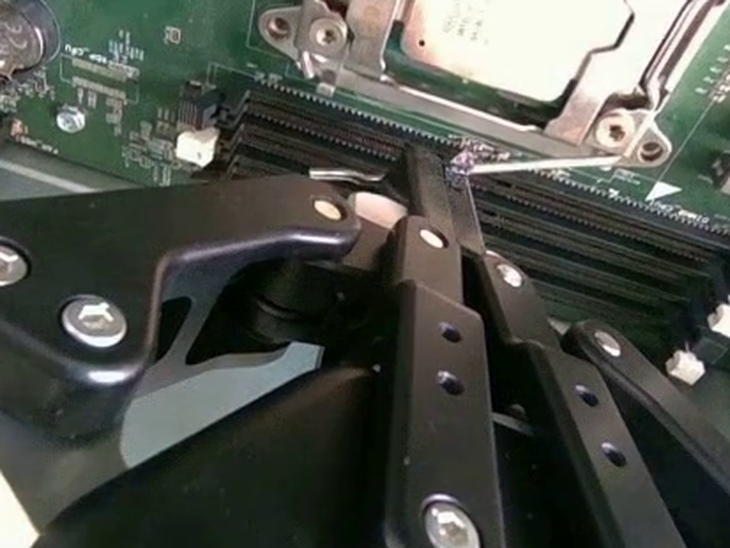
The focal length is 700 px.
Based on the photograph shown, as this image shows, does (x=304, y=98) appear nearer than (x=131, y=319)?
No

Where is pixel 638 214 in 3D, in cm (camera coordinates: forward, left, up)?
(18.0, -7.1, 1.5)

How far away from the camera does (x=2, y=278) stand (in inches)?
2.82

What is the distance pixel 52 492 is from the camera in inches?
2.58

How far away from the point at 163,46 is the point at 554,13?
0.10 m

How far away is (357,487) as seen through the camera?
0.07 metres

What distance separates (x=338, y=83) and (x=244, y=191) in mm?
71

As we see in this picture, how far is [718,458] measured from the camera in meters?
0.10

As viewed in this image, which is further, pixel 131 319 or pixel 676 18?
pixel 676 18

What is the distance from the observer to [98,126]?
193mm

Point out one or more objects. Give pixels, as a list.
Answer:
- thin wire lever (548, 163)

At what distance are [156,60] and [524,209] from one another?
0.10 meters

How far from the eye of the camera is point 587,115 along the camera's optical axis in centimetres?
15.6

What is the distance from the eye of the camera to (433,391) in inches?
3.18

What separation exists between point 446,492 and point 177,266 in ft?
0.14

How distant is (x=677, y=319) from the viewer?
7.72 inches

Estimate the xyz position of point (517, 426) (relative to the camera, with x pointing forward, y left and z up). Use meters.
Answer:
(0.094, -0.020, -0.020)

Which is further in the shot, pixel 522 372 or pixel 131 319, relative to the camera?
pixel 522 372
